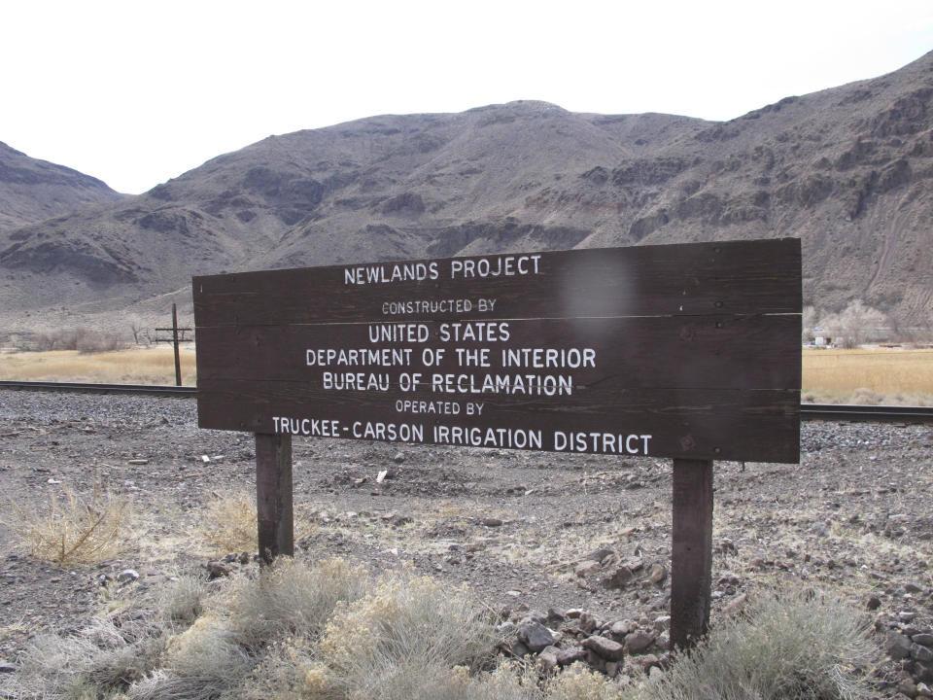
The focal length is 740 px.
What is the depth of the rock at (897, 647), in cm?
348.0
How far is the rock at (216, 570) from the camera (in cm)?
536.7
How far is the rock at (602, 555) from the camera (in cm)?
547.3
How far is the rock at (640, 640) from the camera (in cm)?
383.8
